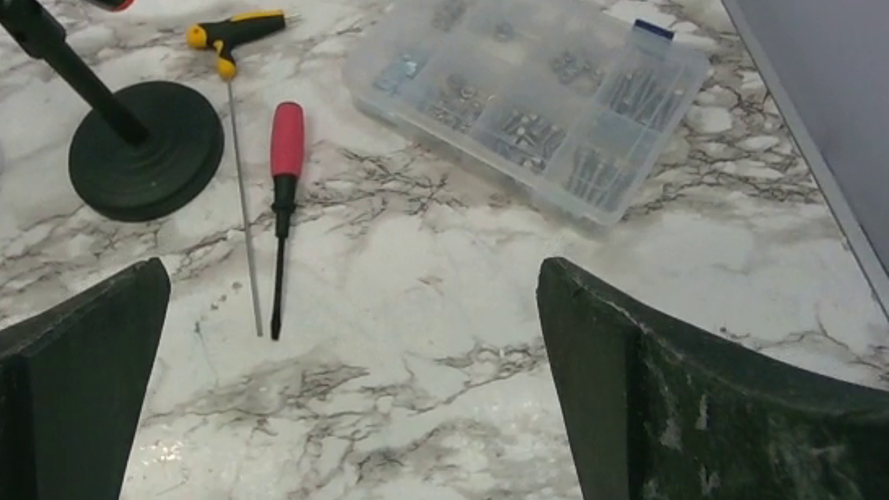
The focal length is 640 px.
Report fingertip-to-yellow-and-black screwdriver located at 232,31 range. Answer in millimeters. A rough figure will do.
Around 388 mm, I'd say.
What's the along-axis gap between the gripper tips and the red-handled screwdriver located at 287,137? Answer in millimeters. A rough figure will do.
I'd say 227 mm.
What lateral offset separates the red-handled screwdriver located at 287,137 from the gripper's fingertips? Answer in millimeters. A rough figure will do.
For the red-handled screwdriver located at 287,137: 51 mm left.
